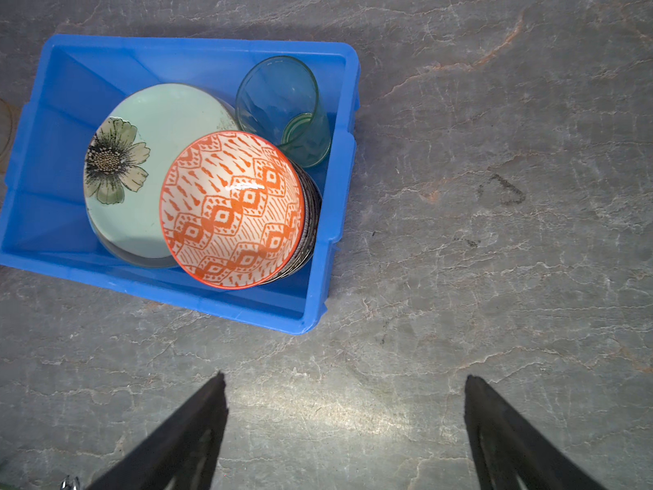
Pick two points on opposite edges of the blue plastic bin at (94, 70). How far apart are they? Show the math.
Physical span ≈ 24.2 cm
Edge pixels: (154, 300), (208, 39)
Span in the image = √((208 − 154)² + (300 − 39)²) = 267 px
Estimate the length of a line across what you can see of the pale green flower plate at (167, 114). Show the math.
Physical span ≈ 20.6 cm
Edge pixels: (111, 253), (186, 85)
Span in the image = √((186 − 111)² + (253 − 85)²) = 184 px
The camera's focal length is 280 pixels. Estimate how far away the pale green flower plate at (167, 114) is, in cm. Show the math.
Depth = focal length × physical span / span in the image = 280 × 20.6 / 184 = 31.3 cm
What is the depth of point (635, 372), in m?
0.27
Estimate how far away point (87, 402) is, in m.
0.36
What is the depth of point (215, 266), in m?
0.23
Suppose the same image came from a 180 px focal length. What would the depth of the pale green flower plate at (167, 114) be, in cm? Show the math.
Depth = focal length × physical span / span in the image = 180 × 20.6 / 184 = 20.2 cm
